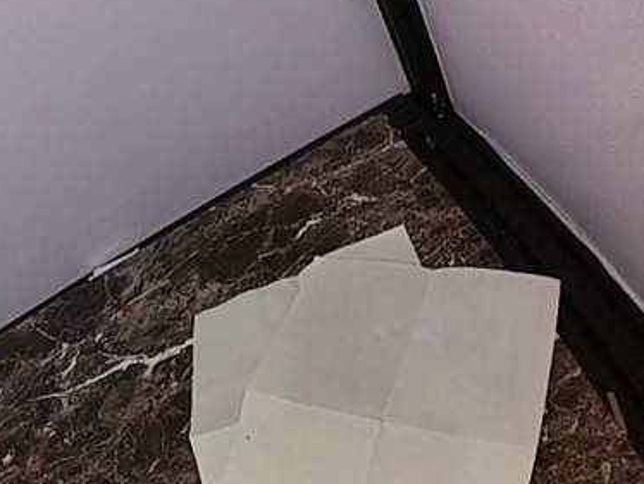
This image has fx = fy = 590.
<question>the depth at the surface at (50, 415)?</question>
<answer>About 0.473 m</answer>
<question>Give the depth of the surface at (331, 395) relative to the camera.</question>
<answer>About 0.366 m</answer>
<question>Give me the range from the camera to the surface at (222, 92).</question>
<answer>About 0.534 m</answer>
<question>Report the depth value at the surface at (255, 352).</question>
<answer>About 0.422 m</answer>
<question>Q: distance between the surface at (331, 269) and the surface at (222, 92)?</question>
<answer>About 0.205 m</answer>
<question>Which sits closer to the camera, the surface at (331, 269) or the surface at (606, 462), in this frame?</question>
<answer>The surface at (606, 462)</answer>
<question>Let me know the depth of the surface at (377, 121).</question>
<answer>About 0.557 m</answer>
